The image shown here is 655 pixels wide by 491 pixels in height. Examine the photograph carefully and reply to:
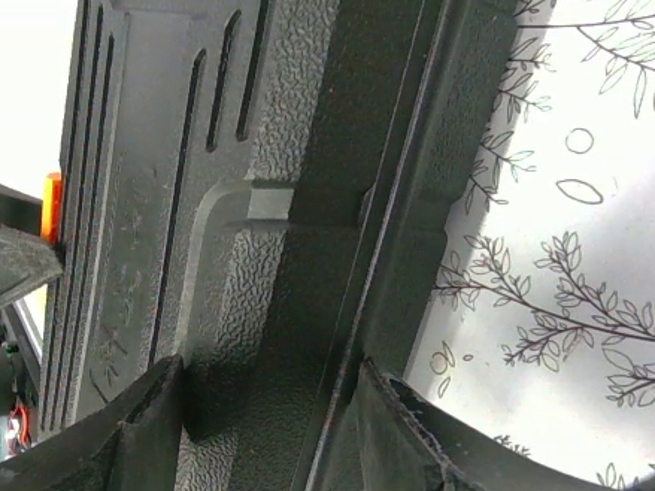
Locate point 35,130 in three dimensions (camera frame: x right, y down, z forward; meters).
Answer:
(-0.244, -0.096, 0.475)

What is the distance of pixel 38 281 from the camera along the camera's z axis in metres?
0.20

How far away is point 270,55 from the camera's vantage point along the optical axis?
115mm

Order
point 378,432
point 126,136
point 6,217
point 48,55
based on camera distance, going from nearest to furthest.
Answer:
point 378,432, point 126,136, point 6,217, point 48,55

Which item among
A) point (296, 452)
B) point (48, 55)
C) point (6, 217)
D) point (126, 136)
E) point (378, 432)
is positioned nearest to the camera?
point (378, 432)

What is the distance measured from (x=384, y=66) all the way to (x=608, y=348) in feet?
0.25

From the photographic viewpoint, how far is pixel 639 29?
13.0 centimetres

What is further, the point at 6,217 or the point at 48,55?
the point at 48,55

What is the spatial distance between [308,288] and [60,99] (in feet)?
1.24

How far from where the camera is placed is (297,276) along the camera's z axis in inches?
4.78

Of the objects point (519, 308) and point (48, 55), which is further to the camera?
point (48, 55)

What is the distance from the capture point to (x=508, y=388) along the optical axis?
0.15m

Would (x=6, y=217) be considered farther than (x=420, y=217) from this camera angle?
Yes

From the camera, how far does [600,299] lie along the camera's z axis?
133 mm

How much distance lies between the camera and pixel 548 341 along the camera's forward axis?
0.14 meters

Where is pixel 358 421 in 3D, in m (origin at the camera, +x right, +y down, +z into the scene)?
(0.008, 0.043, 0.141)

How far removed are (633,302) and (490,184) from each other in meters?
0.04

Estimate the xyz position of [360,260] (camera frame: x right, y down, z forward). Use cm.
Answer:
(0.7, 0.3, 12.9)

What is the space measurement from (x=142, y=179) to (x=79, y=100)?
0.186 feet

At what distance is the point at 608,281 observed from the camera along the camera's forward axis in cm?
13.2

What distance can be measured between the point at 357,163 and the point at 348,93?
14 millimetres

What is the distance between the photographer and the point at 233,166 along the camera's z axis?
0.12 metres

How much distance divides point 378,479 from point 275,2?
0.10 m
